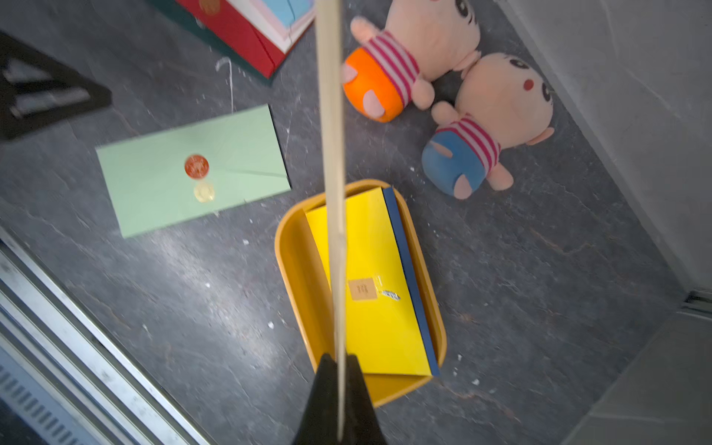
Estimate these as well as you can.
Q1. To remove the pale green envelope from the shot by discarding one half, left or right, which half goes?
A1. left

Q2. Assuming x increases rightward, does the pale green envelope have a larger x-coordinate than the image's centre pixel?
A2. no

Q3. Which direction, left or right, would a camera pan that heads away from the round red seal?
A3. right

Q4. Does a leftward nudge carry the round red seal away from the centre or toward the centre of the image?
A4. away from the centre

